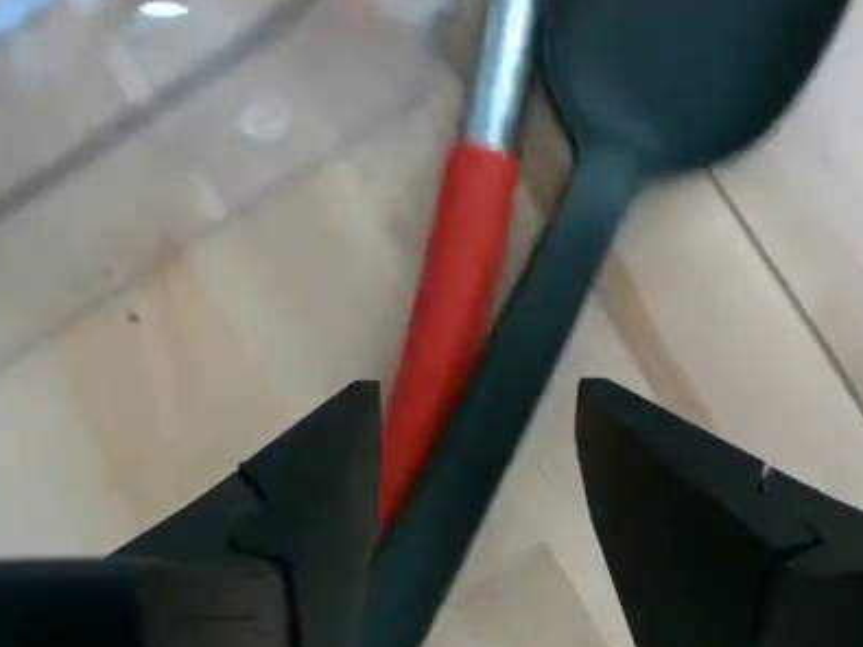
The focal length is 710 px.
Operator: Would at least one of these be false in the camera view: 'the black spoon near (693, 5) is right of the gripper', 'the gripper is left of the black spoon near (693, 5)'?
Robot: no
Operator: If the black spoon near (693, 5)'s image x-coordinate (increasing rightward) were mistakenly reported using the red handle near (451, 280)'s, would the value be too small or too large?
Robot: too small
